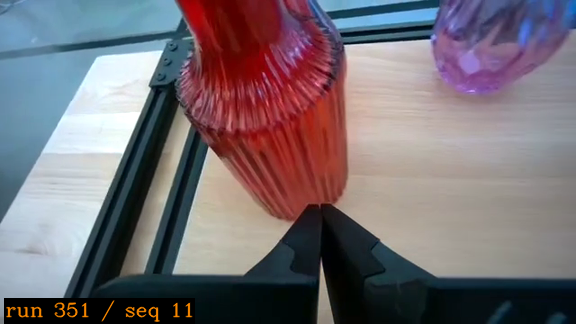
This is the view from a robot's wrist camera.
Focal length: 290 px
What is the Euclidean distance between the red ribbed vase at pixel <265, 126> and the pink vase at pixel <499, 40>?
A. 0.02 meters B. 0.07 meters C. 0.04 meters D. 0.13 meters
D
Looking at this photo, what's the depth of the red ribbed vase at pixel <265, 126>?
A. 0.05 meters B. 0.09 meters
B
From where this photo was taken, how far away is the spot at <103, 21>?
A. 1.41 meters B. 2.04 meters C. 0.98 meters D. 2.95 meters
B
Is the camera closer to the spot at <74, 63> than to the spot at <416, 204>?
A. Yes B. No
B
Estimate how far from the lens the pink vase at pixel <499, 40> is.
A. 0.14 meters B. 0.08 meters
A
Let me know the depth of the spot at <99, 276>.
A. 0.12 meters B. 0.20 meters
B
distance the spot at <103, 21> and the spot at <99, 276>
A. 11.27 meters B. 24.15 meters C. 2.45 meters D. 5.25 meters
C
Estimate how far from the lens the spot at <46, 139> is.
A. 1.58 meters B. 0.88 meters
A
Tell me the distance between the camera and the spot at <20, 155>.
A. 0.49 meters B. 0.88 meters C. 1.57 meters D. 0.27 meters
C
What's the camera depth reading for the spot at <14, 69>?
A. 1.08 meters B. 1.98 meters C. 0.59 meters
B
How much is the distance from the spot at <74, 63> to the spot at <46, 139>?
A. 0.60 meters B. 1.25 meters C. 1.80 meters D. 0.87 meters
A
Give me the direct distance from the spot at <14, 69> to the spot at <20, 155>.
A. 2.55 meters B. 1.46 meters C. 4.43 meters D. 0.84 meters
D
